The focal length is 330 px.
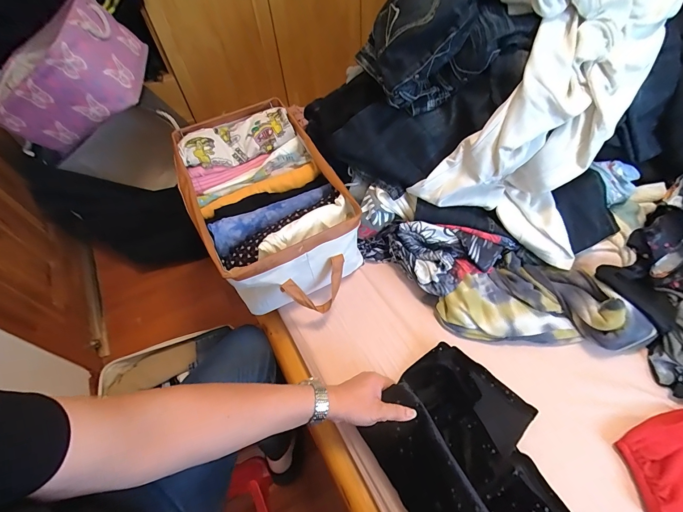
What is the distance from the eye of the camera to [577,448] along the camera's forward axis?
1.722 feet

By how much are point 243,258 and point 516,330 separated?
0.538 meters

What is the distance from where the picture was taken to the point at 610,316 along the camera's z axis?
1.825 feet

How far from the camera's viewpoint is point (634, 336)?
1.829 feet

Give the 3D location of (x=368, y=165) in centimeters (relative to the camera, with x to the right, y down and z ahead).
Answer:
(5.7, -18.8, 68.4)

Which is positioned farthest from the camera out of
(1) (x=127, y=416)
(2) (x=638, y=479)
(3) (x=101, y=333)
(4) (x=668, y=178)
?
(3) (x=101, y=333)

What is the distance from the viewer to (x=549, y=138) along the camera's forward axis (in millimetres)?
570

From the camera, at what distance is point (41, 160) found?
1175 mm

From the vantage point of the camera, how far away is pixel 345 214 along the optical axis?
25.97 inches

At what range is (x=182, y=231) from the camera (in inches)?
55.85

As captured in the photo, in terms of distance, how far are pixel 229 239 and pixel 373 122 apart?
1.226ft

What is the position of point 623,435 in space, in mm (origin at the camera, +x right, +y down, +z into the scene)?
(447, 284, 523)

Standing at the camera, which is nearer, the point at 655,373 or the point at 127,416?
the point at 127,416

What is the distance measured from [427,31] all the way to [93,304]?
1398 millimetres

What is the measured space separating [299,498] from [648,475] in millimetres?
815

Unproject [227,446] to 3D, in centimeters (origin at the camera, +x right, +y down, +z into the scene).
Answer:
(-14.1, 23.6, 40.9)

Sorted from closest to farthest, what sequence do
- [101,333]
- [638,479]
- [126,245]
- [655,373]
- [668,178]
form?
1. [638,479]
2. [655,373]
3. [668,178]
4. [101,333]
5. [126,245]

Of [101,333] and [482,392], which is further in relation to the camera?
[101,333]

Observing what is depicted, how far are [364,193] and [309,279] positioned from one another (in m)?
0.224

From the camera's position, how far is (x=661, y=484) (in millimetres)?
475

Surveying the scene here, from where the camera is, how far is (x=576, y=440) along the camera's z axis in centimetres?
53.0

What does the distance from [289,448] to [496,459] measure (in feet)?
1.924

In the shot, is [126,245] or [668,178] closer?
[668,178]
